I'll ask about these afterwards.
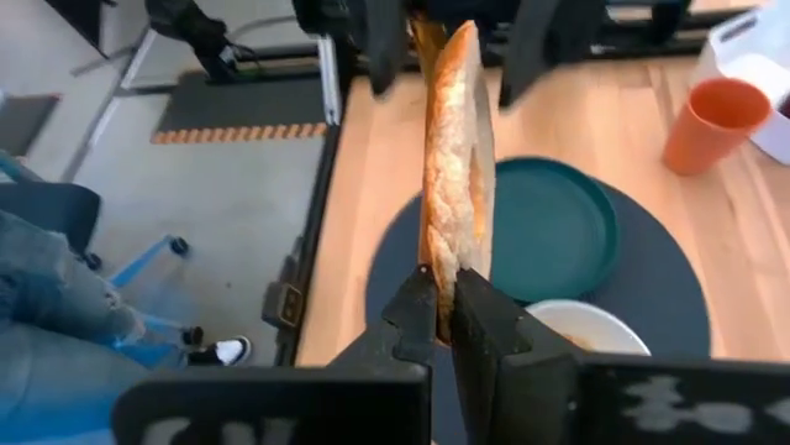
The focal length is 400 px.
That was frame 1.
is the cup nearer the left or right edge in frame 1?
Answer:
right
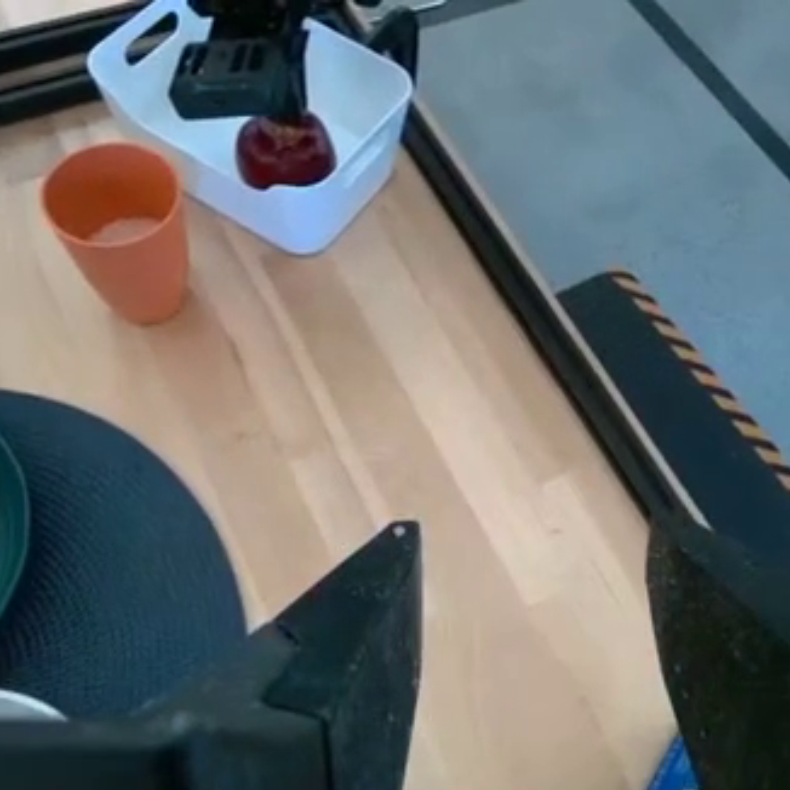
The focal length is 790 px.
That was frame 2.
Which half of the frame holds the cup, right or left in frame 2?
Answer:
left
